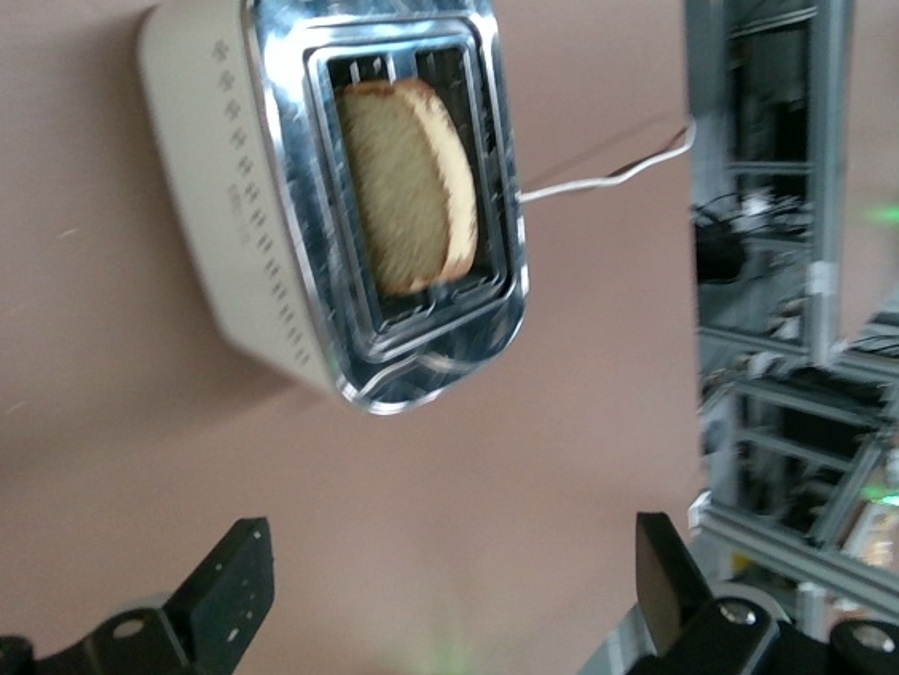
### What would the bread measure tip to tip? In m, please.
roughly 0.099 metres

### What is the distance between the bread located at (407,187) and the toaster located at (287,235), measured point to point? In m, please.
roughly 0.061 metres

